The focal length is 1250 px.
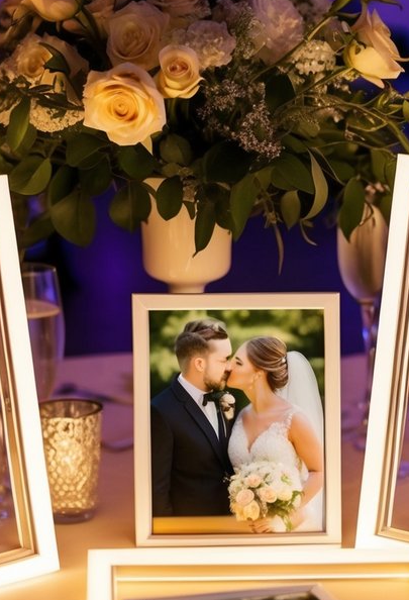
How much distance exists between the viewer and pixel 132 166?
60.7 inches

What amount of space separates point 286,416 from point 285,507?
109 mm

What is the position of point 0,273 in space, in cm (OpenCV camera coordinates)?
(-24, -3, 150)

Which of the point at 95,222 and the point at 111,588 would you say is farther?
the point at 95,222

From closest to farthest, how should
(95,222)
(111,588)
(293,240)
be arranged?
1. (111,588)
2. (95,222)
3. (293,240)

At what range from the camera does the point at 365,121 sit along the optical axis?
1.69m

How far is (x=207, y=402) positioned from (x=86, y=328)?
14.9ft

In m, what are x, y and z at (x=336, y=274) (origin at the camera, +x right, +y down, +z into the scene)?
(0.65, -0.13, 6.12)

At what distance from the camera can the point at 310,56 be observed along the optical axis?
1578mm

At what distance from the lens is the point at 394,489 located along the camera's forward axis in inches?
60.0

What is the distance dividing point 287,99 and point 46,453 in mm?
551

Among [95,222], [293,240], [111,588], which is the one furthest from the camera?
[293,240]

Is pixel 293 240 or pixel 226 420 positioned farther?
pixel 293 240

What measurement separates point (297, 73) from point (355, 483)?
0.59m

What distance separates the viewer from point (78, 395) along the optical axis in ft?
7.21

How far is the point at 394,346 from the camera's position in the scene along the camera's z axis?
153 centimetres

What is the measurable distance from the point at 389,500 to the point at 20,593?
1.49ft

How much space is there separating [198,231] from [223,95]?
0.19m

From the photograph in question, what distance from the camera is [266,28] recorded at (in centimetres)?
156

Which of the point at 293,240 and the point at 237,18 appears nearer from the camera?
the point at 237,18

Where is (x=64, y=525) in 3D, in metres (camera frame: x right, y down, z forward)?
(-0.18, 0.30, 1.66)

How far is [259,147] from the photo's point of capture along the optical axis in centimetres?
150

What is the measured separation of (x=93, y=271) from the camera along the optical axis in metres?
7.34
